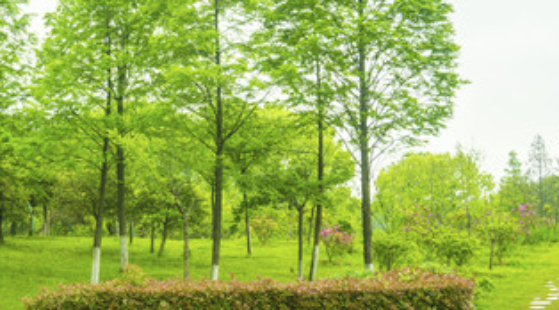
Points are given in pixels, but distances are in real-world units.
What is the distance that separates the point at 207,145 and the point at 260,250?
19.3 metres

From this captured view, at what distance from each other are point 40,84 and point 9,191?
825cm

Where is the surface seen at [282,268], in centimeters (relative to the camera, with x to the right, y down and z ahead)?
(1, 483, 2589)

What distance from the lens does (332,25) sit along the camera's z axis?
646 inches

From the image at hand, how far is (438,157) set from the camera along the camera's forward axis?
119 ft

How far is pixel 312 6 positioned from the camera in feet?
57.3

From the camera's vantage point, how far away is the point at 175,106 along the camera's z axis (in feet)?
53.4

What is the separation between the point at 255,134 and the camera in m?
17.0

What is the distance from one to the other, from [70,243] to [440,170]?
21.1 m

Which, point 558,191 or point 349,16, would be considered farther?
point 558,191

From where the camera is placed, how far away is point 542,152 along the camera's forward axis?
75839mm

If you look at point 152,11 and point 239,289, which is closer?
point 239,289

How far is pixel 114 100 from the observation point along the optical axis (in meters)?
19.0

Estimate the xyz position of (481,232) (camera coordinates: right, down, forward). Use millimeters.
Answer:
(8119, 3136, 26210)

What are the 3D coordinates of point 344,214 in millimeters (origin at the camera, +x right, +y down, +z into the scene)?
(2708, 2575, 26755)

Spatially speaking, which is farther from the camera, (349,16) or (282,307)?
(349,16)

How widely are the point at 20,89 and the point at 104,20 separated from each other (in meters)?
5.62

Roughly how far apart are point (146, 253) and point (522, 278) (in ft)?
54.2

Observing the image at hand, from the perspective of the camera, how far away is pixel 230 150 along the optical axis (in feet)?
55.8

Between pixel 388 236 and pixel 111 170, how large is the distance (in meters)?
9.95

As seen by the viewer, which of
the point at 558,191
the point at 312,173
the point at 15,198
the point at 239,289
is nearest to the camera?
the point at 239,289

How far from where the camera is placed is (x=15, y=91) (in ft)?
69.2

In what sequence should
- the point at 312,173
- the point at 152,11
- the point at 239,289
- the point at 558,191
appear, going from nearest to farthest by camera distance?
the point at 239,289 → the point at 152,11 → the point at 312,173 → the point at 558,191
